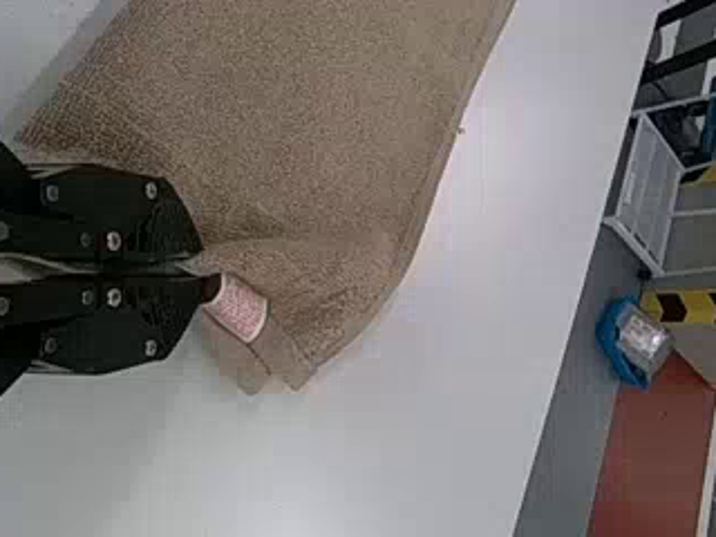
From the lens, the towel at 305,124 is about 23.3 centimeters away.
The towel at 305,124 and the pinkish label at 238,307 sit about 9.6 centimeters from each other.
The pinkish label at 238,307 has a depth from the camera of 19.3 centimeters.
